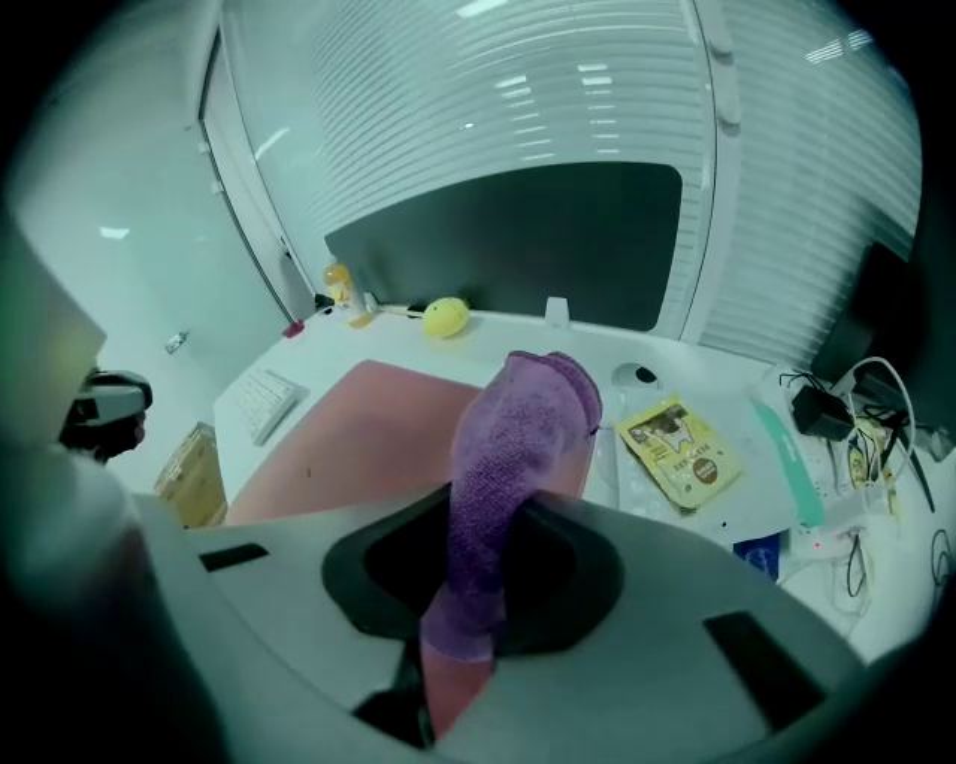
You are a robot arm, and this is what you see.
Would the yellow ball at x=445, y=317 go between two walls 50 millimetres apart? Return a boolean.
false
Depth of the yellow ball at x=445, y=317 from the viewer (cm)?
About 38.8 centimetres from the camera.
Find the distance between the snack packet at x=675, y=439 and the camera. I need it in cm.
Around 15.4 centimetres.
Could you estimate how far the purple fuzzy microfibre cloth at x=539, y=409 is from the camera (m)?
Around 0.094 metres.
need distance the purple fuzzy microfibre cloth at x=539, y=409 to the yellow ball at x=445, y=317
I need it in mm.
Straight line: 329 millimetres.
